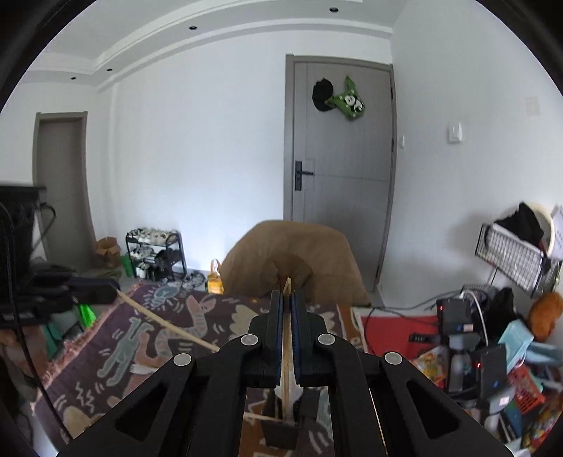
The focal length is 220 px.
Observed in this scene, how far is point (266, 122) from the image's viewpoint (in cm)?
148.0

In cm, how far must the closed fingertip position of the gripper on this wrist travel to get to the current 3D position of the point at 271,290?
66.7

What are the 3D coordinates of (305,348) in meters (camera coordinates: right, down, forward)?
(0.008, 0.040, 0.075)

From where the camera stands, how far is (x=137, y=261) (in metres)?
1.889

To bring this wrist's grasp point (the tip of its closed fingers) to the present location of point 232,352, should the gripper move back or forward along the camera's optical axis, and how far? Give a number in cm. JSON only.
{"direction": "back", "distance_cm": 6.0}

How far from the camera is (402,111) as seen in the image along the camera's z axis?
1184 millimetres

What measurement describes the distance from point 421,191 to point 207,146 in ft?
5.289

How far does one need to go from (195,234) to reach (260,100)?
4.310 feet

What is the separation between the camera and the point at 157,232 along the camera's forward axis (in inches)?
71.31

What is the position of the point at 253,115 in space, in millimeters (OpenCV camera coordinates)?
(-246, -988, 1468)

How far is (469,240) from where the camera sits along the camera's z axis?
24.03 inches

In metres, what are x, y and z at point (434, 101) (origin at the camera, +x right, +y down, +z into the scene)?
(0.777, -0.735, 0.745)

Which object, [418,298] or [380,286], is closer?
[418,298]

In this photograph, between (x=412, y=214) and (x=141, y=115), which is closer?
(x=412, y=214)

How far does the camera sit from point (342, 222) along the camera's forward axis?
1.687 meters

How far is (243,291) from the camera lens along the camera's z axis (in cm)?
79.2

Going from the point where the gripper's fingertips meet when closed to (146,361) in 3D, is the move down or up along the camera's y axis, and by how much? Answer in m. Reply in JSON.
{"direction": "down", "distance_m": 0.217}

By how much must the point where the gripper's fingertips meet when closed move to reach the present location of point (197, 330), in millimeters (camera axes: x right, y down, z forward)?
(-210, 174, 329)

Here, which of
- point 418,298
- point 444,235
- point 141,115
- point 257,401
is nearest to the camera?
point 257,401

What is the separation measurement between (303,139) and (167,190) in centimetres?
130.0

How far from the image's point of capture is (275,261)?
774mm

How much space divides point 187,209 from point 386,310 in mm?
1804

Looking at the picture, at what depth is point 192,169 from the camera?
1.683 m

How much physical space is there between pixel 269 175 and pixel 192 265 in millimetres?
1186

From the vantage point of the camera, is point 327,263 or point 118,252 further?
point 118,252

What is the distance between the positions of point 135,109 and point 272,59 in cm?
144.4

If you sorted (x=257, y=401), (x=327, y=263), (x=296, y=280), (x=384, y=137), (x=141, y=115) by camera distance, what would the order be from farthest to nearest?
(x=141, y=115) → (x=384, y=137) → (x=296, y=280) → (x=327, y=263) → (x=257, y=401)
